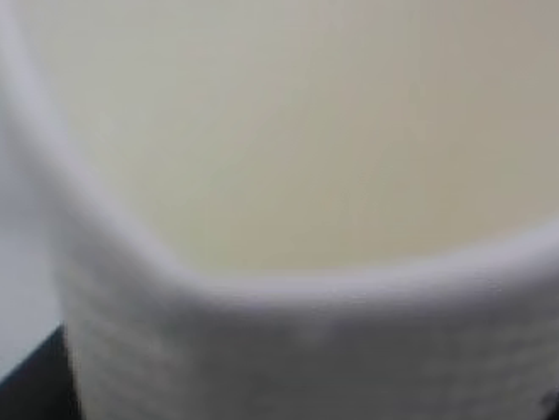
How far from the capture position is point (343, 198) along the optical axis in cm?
14.0

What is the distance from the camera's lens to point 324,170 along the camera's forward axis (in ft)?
0.453

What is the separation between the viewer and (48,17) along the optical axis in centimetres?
9.3

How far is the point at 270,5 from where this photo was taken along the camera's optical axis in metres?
0.121

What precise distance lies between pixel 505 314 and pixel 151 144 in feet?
0.227

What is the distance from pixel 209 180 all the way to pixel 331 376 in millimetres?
75

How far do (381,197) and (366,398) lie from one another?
0.254ft

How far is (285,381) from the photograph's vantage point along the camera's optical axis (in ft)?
0.203

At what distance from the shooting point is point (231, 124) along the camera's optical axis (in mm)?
130

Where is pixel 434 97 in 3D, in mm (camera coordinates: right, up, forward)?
(24, 17, 127)

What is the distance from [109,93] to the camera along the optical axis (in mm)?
109

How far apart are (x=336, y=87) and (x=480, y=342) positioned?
72 mm

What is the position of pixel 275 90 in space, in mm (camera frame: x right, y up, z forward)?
(-1, 19, 129)

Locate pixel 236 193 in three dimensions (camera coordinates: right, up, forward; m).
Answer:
(-0.007, 0.003, 0.137)

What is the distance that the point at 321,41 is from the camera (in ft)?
0.414

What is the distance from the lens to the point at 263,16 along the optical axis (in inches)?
4.78
